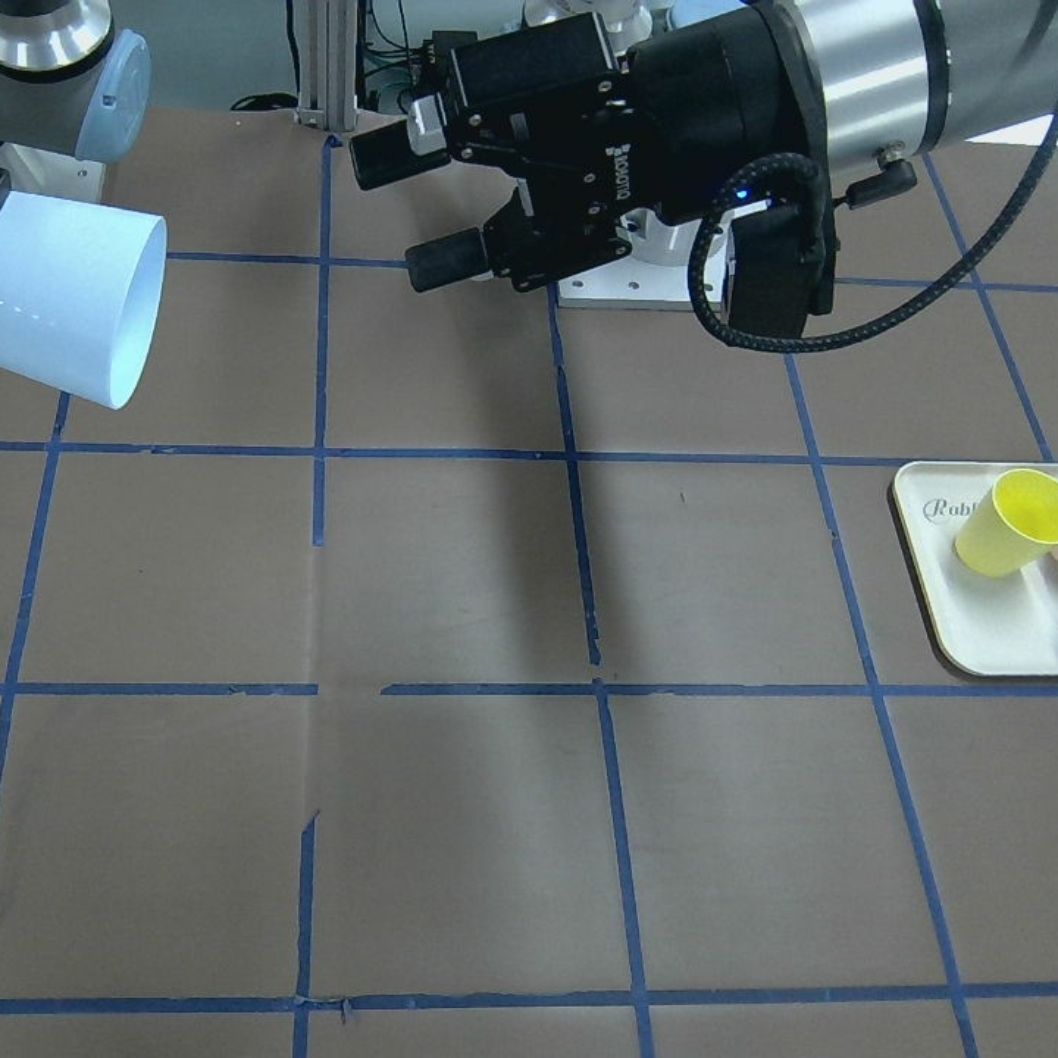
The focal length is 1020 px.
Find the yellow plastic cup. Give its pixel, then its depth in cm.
(1017, 520), 91.6 cm
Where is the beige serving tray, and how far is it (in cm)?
(1020, 620), 90.9 cm
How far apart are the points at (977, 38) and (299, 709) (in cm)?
63.8
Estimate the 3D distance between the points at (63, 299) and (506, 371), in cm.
71.1
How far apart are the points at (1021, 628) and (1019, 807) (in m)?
0.166
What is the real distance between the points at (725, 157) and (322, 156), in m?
0.846
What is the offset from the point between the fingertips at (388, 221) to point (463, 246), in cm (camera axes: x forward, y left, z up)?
3.7, -3.5, 0.0
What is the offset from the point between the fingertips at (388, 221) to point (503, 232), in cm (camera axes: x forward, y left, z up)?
3.7, -5.4, 0.6
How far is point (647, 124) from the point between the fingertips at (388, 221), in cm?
11.5
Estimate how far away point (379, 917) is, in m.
0.765
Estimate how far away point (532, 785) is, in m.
0.821
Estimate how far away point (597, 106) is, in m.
0.391
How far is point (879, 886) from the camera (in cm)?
79.5
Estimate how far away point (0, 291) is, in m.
0.362
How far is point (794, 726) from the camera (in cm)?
85.8
